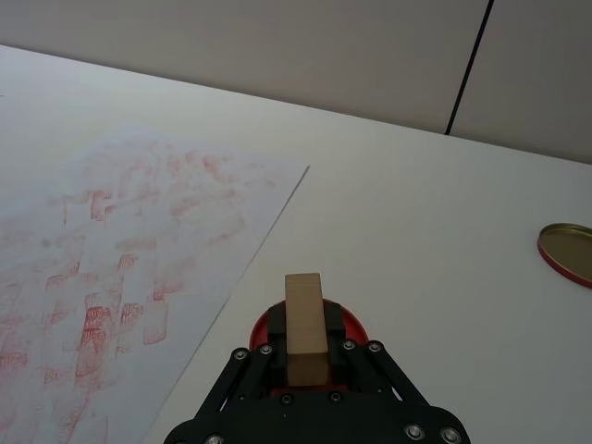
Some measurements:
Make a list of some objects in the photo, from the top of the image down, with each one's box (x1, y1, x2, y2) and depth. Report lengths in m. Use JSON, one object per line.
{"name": "white paper sheet", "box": [0, 130, 305, 444], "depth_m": 0.226}
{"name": "red metal lid", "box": [537, 223, 592, 288], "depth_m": 0.261}

